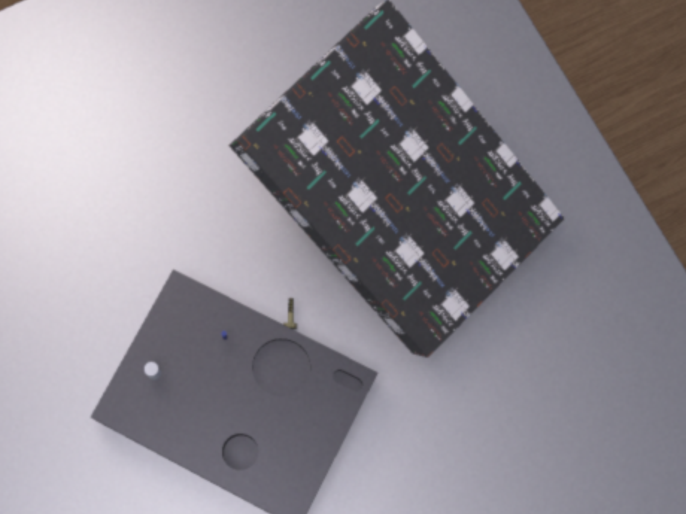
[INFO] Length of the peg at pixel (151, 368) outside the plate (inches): 0.8
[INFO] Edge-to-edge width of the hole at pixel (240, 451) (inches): 1.1
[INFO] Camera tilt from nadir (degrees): 17
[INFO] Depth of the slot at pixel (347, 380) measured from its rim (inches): 0.3
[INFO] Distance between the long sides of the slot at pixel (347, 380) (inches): 0.4
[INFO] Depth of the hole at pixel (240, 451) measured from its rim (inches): 0.7
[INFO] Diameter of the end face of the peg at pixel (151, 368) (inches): 0.4
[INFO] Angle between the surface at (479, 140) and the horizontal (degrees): 23
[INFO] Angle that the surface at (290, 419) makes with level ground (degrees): 0
